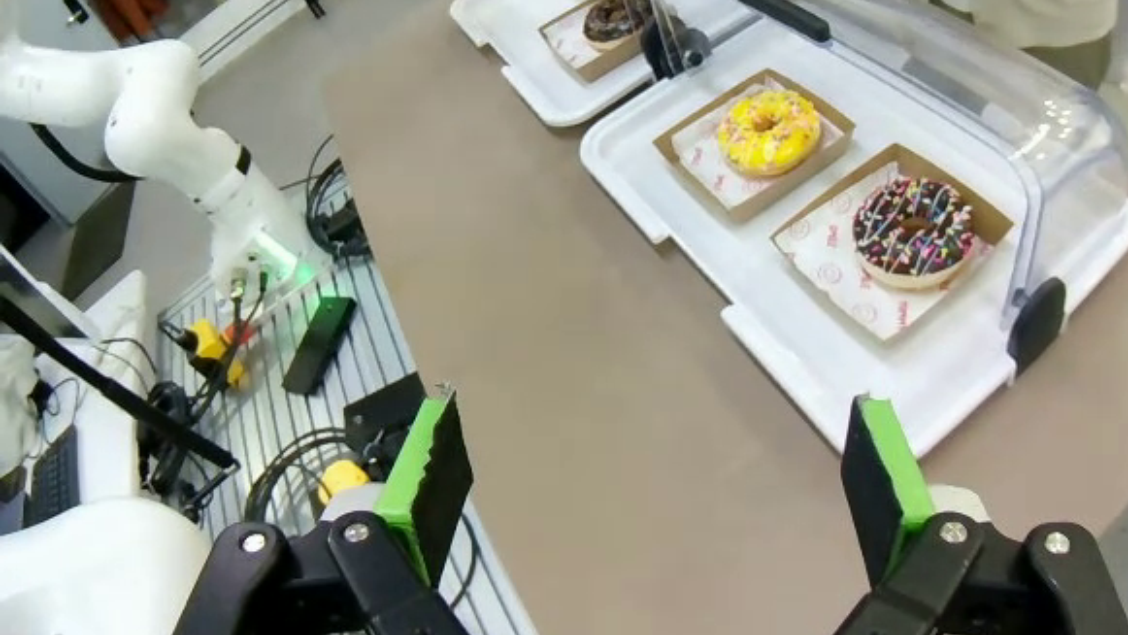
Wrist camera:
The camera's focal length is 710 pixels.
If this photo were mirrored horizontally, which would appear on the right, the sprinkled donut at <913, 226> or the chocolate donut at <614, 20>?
The chocolate donut
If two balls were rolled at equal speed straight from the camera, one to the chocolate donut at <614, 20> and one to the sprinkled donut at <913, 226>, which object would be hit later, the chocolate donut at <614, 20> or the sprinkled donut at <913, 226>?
The chocolate donut
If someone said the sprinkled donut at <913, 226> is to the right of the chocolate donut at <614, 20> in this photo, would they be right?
Yes
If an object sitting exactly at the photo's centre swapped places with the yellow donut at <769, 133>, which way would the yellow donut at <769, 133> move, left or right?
Left
